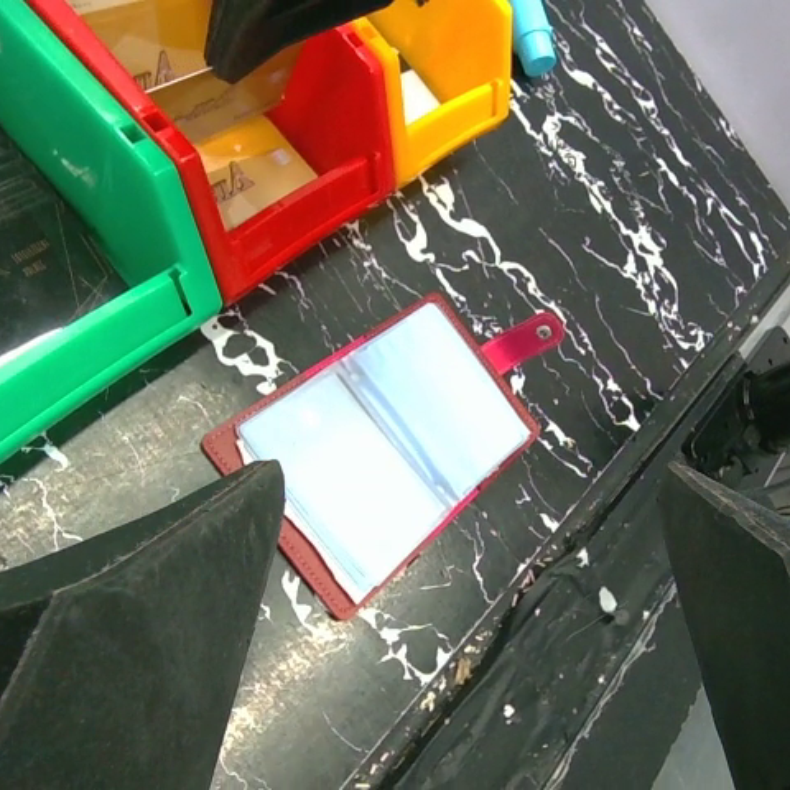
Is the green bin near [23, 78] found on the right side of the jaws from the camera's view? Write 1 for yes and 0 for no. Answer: 0
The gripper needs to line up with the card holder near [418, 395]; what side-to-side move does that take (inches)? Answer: 1 inch to the left
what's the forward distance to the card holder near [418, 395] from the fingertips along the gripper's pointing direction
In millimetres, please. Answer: 138 millimetres
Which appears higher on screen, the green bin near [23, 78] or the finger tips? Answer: the green bin near [23, 78]
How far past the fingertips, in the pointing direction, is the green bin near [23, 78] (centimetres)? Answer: 15 centimetres
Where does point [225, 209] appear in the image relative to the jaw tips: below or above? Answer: above
